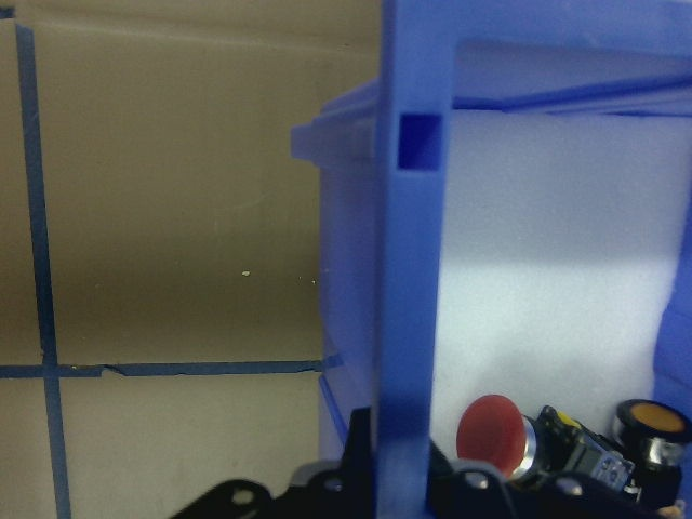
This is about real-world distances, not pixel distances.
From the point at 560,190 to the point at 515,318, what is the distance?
6.0cm

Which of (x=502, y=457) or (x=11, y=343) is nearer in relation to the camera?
(x=502, y=457)

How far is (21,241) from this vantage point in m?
0.333

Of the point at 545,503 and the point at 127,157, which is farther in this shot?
the point at 127,157

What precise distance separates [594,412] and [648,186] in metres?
0.111

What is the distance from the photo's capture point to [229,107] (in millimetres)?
337

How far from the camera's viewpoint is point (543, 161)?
8.41 inches

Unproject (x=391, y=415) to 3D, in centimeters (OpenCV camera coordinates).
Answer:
(0.9, 3.3, 10.4)

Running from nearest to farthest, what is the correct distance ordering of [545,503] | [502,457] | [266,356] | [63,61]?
[545,503] → [502,457] → [63,61] → [266,356]

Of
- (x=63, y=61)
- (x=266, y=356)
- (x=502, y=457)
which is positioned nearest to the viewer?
(x=502, y=457)

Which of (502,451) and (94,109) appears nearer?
(502,451)

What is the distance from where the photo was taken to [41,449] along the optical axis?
0.367 m

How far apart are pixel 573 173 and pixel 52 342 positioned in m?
0.349

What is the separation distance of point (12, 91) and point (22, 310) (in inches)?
5.72

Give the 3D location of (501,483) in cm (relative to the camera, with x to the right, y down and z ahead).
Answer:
(3.4, 5.1, 11.3)

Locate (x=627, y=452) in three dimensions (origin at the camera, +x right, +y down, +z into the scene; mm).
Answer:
(126, 88, 226)

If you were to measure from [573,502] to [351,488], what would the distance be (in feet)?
0.156

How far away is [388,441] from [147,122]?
29.6cm

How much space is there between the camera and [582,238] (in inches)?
8.86

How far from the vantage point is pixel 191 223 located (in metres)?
0.350

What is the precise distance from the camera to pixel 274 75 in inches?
13.29

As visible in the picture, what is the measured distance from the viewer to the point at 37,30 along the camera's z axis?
0.307 m

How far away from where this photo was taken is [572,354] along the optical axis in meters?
0.237
